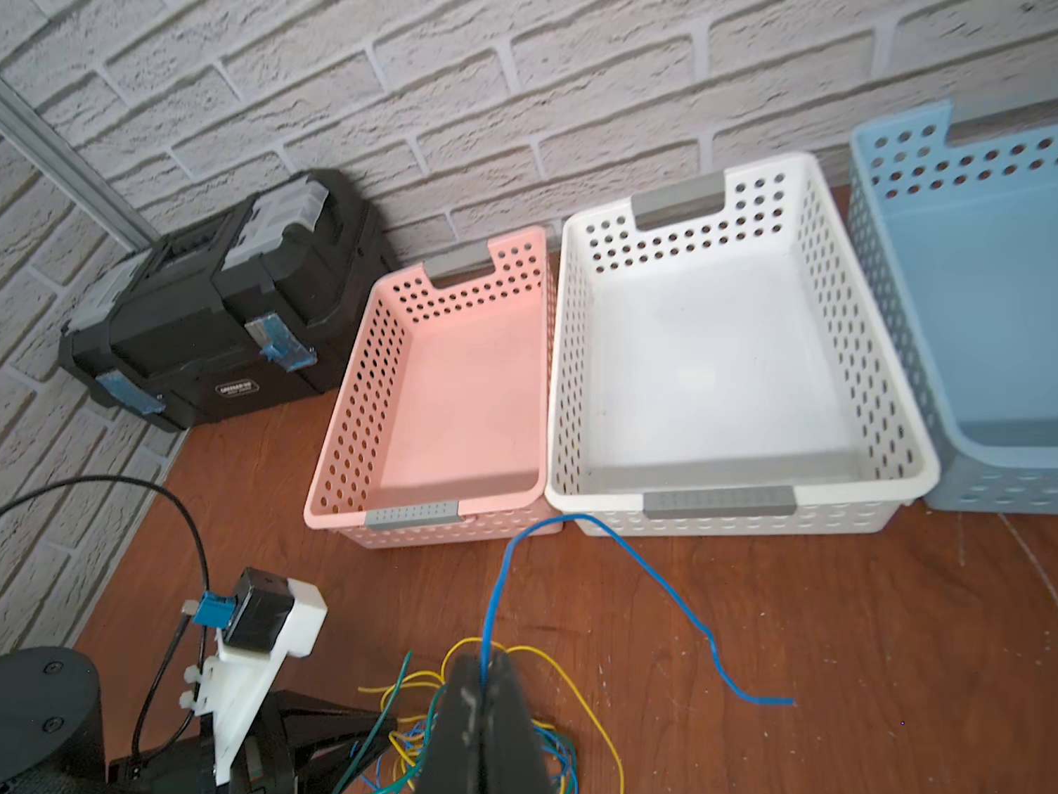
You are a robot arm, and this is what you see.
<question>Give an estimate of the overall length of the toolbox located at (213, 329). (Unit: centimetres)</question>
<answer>41.1</answer>
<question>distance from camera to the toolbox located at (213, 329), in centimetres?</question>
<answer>51.5</answer>
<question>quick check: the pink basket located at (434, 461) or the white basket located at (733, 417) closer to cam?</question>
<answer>white basket</answer>
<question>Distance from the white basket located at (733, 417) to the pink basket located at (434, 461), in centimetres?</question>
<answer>27.0</answer>
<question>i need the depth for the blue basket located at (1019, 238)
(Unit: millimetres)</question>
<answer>373</answer>
